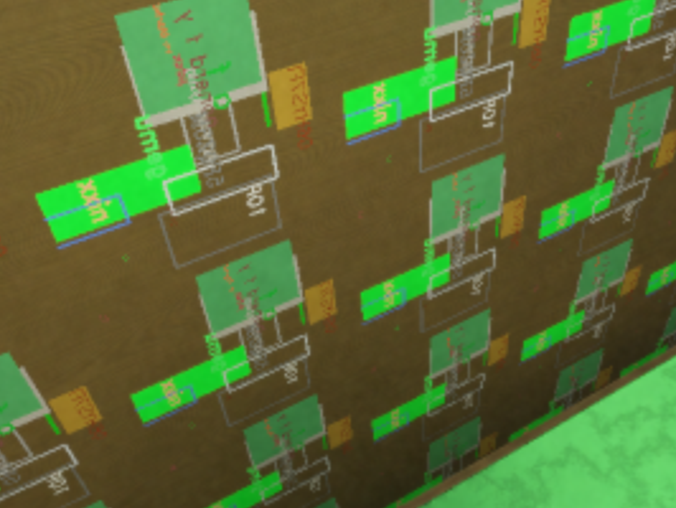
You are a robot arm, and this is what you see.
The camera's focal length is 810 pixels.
Q: Check which of the spot at pixel (54, 105) and the spot at pixel (672, 267) is farther from the camera.
(a) the spot at pixel (672, 267) (b) the spot at pixel (54, 105)
A: a
Q: Compute the depth difference, the spot at pixel (463, 433) minus the spot at pixel (163, 21).
(a) 62.8 centimeters (b) 137.0 centimeters
A: a
Q: For the log: distance between the spot at pixel (562, 161) and the spot at pixel (555, 364)?
(a) 9.4 centimeters (b) 43.8 centimeters (c) 20.3 centimeters (d) 4.4 centimeters
A: b
Q: What's the camera depth reading for the spot at pixel (118, 201)?
(a) 69.2 centimeters (b) 151.9 centimeters
A: a
Q: In this picture, how far from the camera is the spot at pixel (562, 161)?
(a) 93.9 centimeters (b) 205.6 centimeters (c) 986.6 centimeters (d) 450.4 centimeters
A: a
Q: From where this photo was taken, how far away is the spot at pixel (555, 364)?
(a) 125.9 centimeters (b) 74.2 centimeters (c) 213.8 centimeters
A: a
Q: Estimate the distance that separates the spot at pixel (118, 201) and the spot at pixel (463, 433).
(a) 29.9 centimeters (b) 73.8 centimeters (c) 115.8 centimeters (d) 47.0 centimeters
A: b
Q: Could you tell me how far apart the spot at pixel (163, 21) and the spot at pixel (54, 105) really are?
(a) 2.7 centimeters (b) 9.5 centimeters (c) 18.0 centimeters (d) 5.1 centimeters
A: b
